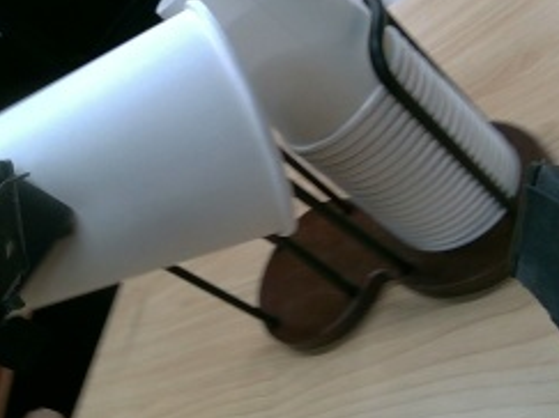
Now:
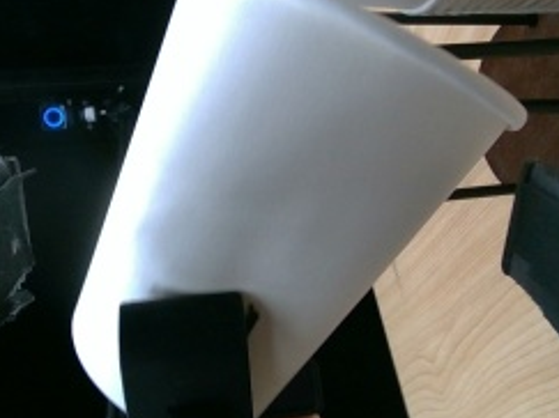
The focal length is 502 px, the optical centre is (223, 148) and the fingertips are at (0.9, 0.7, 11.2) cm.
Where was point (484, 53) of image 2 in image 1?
[312, 205]
